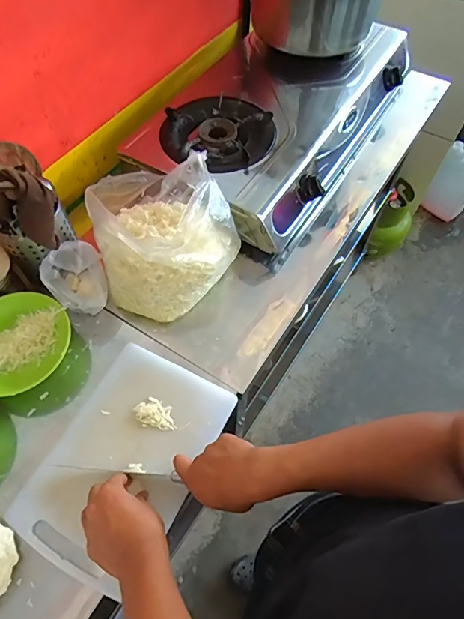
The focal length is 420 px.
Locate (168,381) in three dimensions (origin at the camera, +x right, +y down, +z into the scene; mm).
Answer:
(-102, 115, 661)

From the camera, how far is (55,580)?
53.4 centimetres

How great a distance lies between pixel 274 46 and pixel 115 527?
0.975m

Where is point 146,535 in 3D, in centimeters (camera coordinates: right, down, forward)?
(-9.3, 24.4, 44.9)

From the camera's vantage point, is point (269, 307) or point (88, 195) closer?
point (88, 195)

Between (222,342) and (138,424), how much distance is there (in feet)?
0.615

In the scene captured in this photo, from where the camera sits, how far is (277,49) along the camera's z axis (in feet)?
2.940

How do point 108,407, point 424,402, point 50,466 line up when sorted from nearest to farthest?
point 50,466
point 108,407
point 424,402

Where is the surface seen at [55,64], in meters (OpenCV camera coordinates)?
(-0.289, -0.401, 0.682)

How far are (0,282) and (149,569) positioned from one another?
20.66 inches

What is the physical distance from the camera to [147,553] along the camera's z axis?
420mm

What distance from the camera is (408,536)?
27.8cm

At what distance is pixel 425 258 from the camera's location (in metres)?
1.734

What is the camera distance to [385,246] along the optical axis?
1678mm

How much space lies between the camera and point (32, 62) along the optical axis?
0.647m

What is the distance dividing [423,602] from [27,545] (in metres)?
0.513

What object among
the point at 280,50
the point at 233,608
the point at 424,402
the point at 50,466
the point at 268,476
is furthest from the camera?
the point at 424,402

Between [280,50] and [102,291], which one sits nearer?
[102,291]

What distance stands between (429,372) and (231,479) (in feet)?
4.055

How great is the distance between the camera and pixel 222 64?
0.982 m

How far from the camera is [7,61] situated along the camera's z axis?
61.3 centimetres

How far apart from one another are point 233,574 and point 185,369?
0.812 m

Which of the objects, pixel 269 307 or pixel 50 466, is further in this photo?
pixel 269 307
